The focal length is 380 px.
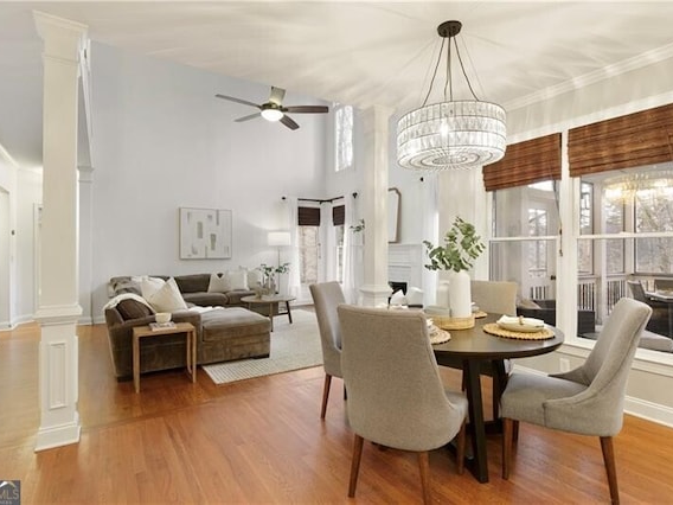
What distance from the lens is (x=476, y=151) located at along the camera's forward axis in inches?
98.0

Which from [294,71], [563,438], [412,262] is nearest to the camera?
[563,438]

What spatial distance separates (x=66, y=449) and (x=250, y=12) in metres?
2.94

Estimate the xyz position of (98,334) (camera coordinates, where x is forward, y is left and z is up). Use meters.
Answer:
(5.53, 3.52, -1.22)

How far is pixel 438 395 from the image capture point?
1.75 metres

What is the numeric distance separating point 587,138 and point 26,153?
7.00 meters

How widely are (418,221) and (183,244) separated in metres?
4.40

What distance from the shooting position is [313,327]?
603 centimetres

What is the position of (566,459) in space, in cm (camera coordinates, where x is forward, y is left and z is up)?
(233, -139, -125)

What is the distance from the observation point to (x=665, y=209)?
116 inches

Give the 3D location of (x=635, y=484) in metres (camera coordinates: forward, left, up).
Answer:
(2.10, -1.61, -1.25)

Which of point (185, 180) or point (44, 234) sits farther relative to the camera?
point (185, 180)

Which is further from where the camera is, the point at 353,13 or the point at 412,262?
the point at 412,262

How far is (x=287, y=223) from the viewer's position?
8487 millimetres

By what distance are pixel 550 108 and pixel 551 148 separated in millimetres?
394

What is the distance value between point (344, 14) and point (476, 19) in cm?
84

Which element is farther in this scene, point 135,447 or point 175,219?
point 175,219

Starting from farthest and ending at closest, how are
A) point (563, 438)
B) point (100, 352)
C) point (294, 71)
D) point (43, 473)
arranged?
point (100, 352)
point (294, 71)
point (563, 438)
point (43, 473)

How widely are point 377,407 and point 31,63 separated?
3.49 m

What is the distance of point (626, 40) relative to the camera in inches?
108

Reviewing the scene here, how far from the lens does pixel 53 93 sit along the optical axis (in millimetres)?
2354

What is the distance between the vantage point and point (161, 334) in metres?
3.67

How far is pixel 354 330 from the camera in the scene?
1.78m
